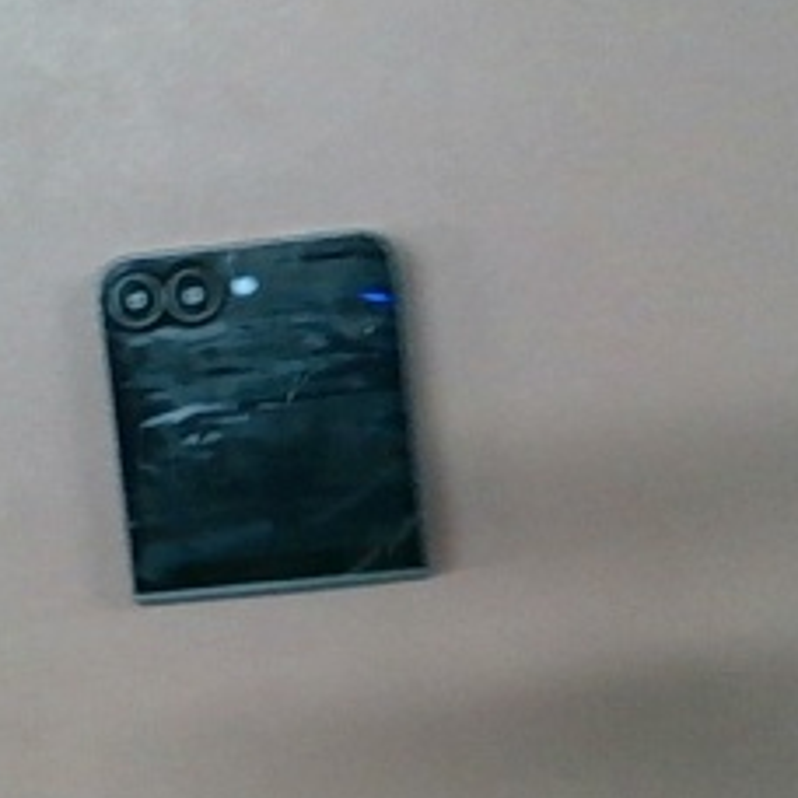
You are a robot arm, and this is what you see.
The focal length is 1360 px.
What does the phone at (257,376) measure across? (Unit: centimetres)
About 6.9 cm.

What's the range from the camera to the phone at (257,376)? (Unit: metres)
About 0.320 m.

